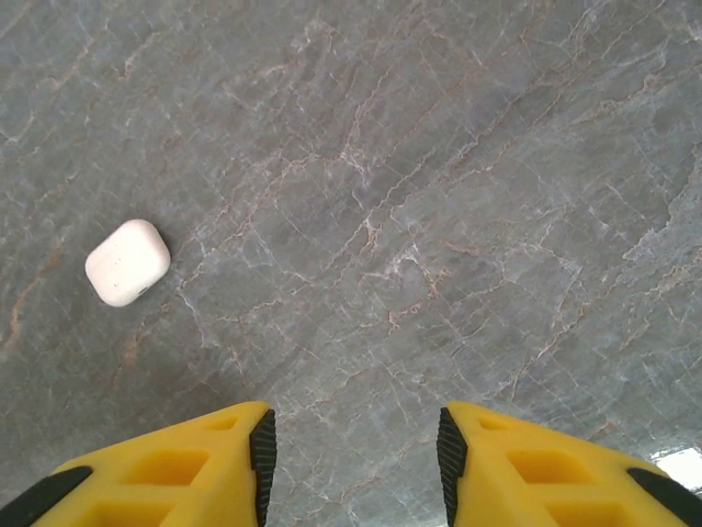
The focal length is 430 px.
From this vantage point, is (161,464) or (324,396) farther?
(324,396)

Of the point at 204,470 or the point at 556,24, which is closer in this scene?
the point at 204,470

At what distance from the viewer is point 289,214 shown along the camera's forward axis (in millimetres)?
273

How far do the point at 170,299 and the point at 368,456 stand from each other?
168 millimetres

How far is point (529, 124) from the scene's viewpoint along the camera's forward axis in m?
0.235

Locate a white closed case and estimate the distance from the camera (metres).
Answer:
(127,260), 0.283 metres

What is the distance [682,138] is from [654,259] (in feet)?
0.205

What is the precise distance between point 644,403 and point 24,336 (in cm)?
42.4

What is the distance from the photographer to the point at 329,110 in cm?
26.7

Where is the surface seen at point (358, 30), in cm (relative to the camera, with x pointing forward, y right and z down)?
(26.2, 0.2, -14.1)

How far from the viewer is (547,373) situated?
23.1 cm

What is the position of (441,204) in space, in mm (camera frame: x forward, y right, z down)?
(248, 50, -32)

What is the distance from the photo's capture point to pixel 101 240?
0.314 metres

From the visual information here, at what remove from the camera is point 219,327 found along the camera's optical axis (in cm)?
28.6

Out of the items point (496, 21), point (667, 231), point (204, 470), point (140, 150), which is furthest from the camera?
point (140, 150)

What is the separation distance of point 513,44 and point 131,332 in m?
0.311

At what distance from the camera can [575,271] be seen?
0.228 m

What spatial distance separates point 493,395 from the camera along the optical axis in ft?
0.784
